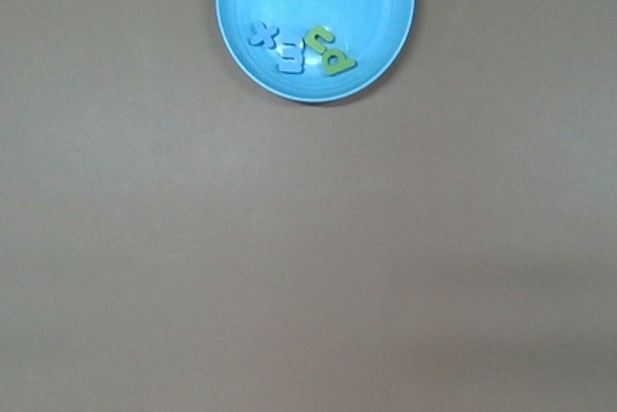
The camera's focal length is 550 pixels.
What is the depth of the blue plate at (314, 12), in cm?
55.3
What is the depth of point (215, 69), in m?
0.59
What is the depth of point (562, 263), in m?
0.61
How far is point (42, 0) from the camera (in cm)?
58.3
